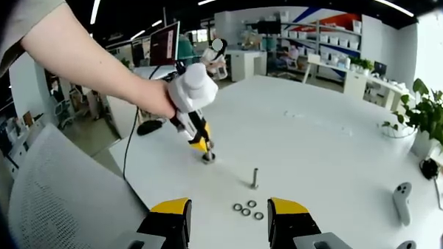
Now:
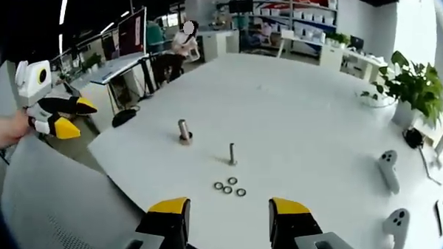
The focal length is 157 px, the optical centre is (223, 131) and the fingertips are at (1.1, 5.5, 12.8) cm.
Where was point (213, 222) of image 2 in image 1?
[228, 242]
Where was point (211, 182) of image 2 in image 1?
[231, 203]
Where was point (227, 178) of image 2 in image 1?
[247, 201]
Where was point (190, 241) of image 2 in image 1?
out of view
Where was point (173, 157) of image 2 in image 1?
[195, 175]
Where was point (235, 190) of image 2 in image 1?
[254, 213]
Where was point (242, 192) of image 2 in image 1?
[259, 216]
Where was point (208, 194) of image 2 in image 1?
[226, 214]
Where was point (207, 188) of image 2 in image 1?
[226, 208]
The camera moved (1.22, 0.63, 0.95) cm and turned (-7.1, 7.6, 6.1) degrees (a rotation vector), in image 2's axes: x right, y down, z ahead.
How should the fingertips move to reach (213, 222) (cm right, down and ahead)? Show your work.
In image 1: (228, 242)
Lens distortion: too large to triangulate
Depth ≈ 23.8 cm
Right of the camera ≈ -1.6 cm
Down from the camera ≈ 15.8 cm
Offset = (right, down, depth) − fingertips = (-1.6, 15.8, 23.8) − (1.1, 5.5, 12.8) = (-2.7, 10.3, 11.0) cm
Is that point where the fingertips would close? no
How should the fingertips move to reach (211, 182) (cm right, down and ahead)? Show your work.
In image 1: (231, 203)
Lens distortion: small
With the camera's turn undone = (231, 203) rotated by (7.1, -7.6, -6.1) degrees = (217, 180)
Disparity in x = 217 − 211 = 6 px, too small to triangulate
Depth ≈ 30.5 cm
Right of the camera ≈ -2.3 cm
Down from the camera ≈ 10.3 cm
Offset = (right, down, depth) − fingertips = (-2.3, 10.3, 30.5) − (1.1, 5.5, 12.8) = (-3.4, 4.8, 17.7) cm
Is that point where the fingertips would close? no
